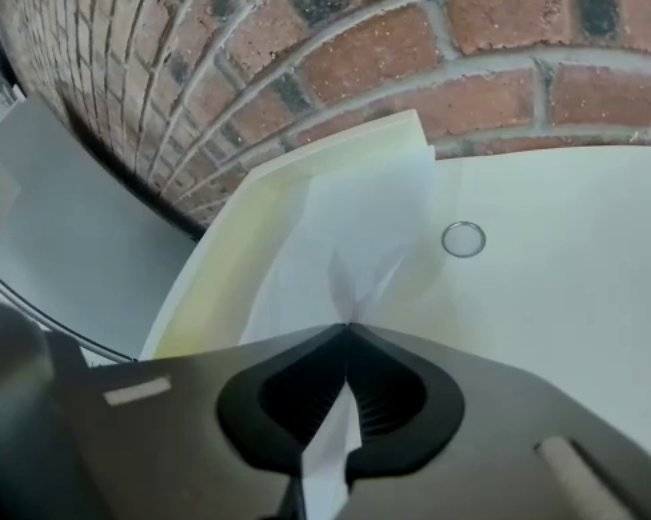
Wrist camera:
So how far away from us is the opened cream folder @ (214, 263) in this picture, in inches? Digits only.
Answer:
8.6
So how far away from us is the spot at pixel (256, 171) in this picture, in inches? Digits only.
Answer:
10.2
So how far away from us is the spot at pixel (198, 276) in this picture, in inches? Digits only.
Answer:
8.1
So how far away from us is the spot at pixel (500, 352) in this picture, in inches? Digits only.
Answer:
3.7
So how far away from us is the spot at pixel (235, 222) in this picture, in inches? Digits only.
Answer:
9.3
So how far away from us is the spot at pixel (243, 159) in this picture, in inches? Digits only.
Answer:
10.7
